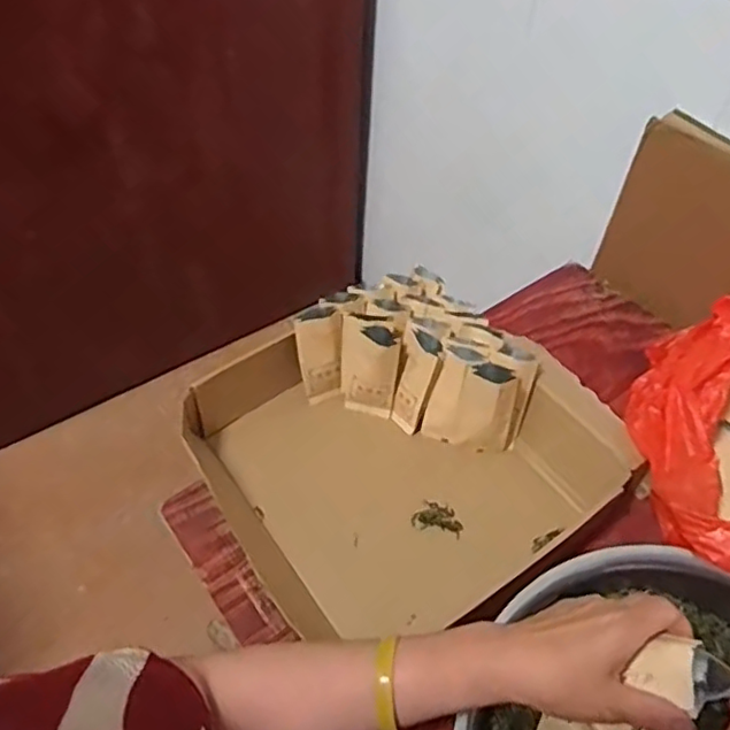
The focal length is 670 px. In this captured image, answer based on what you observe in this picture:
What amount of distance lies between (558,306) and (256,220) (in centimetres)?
56.0

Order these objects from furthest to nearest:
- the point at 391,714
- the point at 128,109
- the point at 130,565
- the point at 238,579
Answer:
the point at 130,565 → the point at 128,109 → the point at 238,579 → the point at 391,714

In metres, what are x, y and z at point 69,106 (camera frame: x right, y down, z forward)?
(-0.397, -0.348, 0.899)

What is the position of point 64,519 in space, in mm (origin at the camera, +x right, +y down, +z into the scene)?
(-513, 263, 1171)

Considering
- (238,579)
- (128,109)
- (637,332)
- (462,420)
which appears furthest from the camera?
(128,109)

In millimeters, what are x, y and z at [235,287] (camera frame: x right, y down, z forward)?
(-235, -140, 1215)

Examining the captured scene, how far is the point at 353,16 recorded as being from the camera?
102.1 cm

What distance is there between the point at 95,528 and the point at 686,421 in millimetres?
960

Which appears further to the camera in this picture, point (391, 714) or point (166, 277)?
point (166, 277)

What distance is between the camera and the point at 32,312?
1.072 metres

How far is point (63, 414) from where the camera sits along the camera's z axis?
4.214ft

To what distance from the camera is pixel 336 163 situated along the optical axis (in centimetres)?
115.2

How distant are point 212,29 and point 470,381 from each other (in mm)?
637

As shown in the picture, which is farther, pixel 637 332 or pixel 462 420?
pixel 637 332

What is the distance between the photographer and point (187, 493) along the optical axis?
66.8cm

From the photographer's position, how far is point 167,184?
105.7 centimetres

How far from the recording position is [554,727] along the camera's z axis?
48.5 centimetres

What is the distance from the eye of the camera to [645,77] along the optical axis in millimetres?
766

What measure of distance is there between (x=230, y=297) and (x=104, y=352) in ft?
0.777

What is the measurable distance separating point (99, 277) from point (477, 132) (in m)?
0.648

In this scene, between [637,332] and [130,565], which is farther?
[130,565]

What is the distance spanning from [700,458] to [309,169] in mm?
801

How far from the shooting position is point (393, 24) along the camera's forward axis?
3.426 feet
